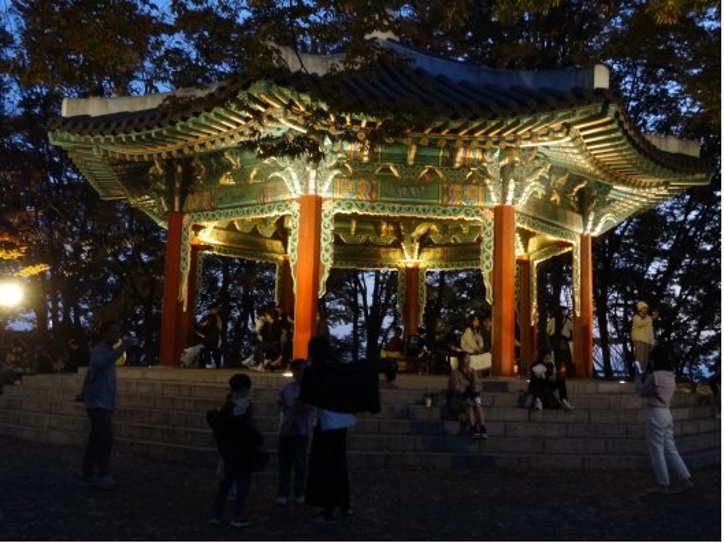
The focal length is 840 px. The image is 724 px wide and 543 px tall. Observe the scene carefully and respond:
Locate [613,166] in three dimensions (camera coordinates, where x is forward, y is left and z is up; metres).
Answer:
(15.19, -4.54, 1.90)

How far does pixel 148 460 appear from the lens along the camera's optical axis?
10577mm

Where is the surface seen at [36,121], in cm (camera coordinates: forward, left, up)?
(2603, 1008, 466)

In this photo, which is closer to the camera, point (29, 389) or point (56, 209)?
point (29, 389)

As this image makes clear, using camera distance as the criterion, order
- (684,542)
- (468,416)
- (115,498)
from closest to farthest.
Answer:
(684,542), (115,498), (468,416)

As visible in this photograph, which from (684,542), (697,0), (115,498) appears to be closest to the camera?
(684,542)

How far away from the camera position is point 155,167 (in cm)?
1538

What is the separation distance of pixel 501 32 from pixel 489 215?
13.0 metres

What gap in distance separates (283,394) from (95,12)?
589 cm

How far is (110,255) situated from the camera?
84.6 ft

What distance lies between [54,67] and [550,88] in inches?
309

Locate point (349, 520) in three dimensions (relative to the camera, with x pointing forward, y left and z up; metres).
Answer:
(7.15, 0.10, -2.12)

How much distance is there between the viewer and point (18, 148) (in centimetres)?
2603

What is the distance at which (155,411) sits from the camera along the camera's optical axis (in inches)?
466

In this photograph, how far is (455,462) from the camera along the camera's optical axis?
1055 cm

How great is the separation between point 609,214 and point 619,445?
298 inches

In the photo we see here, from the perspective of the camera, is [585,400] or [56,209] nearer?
[585,400]

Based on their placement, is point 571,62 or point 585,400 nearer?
point 585,400

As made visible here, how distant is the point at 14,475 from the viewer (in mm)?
9089

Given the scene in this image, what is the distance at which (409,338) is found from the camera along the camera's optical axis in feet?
59.0

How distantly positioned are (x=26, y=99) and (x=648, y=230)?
767 inches

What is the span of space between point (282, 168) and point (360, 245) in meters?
6.75

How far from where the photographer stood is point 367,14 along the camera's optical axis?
11.1m
